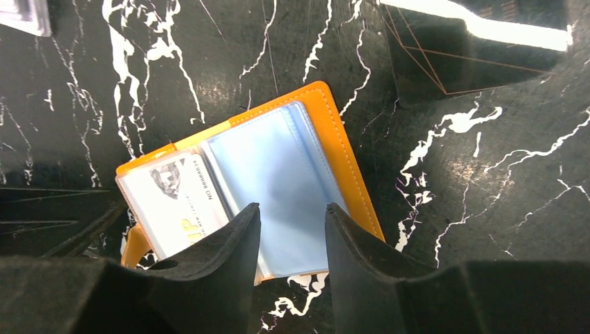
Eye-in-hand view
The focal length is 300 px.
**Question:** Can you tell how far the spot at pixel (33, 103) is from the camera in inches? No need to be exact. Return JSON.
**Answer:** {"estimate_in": 9}

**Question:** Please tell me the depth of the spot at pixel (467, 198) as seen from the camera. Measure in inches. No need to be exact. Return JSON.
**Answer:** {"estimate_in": 6}

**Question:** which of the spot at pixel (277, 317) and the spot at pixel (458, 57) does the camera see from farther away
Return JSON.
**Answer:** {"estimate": "spot at pixel (277, 317)"}

